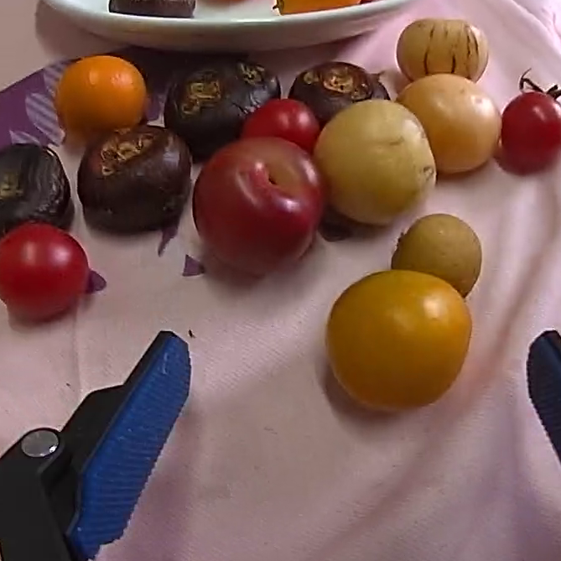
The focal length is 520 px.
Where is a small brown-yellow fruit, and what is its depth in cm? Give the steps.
Location: (441, 246)
Endpoints: (402, 234), (480, 265)
Apparent size = sqrt((480 - 402)^2 + (265 - 234)^2) = 84 px
Actual size: about 2.5 cm
Depth = focal length * actual size / apparent size = 520 * 2.5 / 84 = 15.5 cm
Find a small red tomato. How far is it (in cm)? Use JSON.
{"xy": [40, 268], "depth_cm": 12.8}
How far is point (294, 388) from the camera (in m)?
0.137
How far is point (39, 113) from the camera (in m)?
0.200
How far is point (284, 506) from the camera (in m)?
0.115
